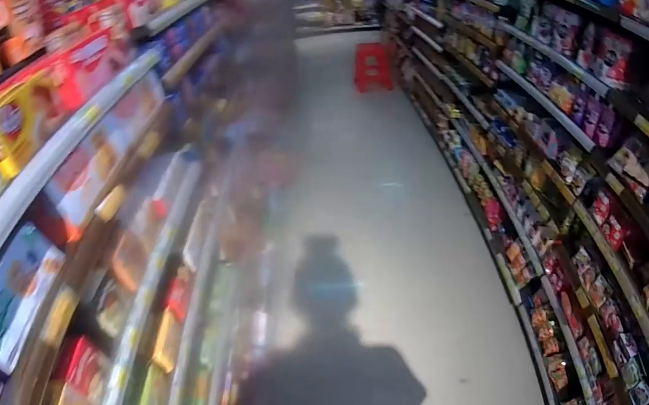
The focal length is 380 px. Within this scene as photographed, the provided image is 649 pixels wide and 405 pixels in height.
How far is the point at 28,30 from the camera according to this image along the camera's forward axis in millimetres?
595

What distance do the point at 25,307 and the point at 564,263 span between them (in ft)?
5.598

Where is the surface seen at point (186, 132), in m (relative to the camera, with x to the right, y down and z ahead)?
(-0.411, -0.221, 1.079)

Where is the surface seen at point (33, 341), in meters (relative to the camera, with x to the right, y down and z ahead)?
(-0.410, 0.183, 0.385)

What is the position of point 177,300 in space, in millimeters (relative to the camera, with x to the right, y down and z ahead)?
(-387, 252, 914)

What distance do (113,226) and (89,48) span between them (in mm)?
365

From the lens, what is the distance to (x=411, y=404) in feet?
6.532

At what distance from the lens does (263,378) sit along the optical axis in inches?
54.15

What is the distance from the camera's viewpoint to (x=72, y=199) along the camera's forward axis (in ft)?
1.782

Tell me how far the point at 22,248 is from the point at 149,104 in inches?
20.62

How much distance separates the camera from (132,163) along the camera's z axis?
752 mm

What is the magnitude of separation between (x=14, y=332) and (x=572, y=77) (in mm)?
1768

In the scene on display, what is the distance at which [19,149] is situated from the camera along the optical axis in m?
0.412

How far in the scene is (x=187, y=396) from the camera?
34.05 inches

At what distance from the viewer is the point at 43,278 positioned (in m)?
0.447

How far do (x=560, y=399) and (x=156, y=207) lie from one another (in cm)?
165.8

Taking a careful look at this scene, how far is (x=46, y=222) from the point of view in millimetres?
481
